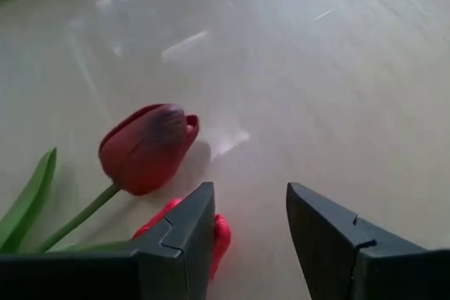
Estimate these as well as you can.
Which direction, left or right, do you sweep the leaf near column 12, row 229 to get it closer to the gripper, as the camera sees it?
Right.
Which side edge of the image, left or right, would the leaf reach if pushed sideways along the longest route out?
Right.
